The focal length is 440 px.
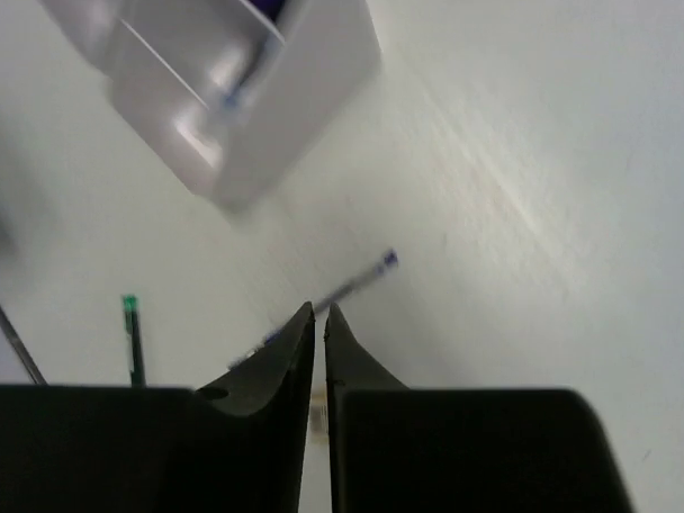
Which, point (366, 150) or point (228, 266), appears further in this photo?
point (228, 266)

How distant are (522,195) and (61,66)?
15.14 inches

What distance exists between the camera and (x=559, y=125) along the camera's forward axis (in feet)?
0.93

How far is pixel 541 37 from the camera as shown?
28.4cm

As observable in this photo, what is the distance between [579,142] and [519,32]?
0.270ft

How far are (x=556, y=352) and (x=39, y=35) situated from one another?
0.48 metres

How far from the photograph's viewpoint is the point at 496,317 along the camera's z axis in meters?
0.29

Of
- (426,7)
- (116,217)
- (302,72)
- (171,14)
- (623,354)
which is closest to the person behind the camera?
(302,72)

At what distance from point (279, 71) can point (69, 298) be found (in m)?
0.29

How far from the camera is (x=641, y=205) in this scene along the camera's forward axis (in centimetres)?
27.2

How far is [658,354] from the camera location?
0.889 ft

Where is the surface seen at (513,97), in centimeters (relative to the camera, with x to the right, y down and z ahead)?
(11.2, -10.4, 28.9)

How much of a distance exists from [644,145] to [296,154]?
0.730 ft

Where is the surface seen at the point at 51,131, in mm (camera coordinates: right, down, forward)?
(-249, -108, 374)

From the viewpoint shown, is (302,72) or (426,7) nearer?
(302,72)

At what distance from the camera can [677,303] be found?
268 millimetres

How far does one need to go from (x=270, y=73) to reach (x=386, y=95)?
122 millimetres

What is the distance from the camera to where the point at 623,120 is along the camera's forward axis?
274 millimetres

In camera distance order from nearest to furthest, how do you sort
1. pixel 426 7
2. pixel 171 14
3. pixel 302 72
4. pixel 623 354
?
pixel 302 72, pixel 171 14, pixel 623 354, pixel 426 7

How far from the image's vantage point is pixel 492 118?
292 mm

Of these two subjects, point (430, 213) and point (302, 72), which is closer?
point (302, 72)

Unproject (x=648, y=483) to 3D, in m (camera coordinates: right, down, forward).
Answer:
(0.193, 0.143, 0.273)

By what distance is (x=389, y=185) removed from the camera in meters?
0.31
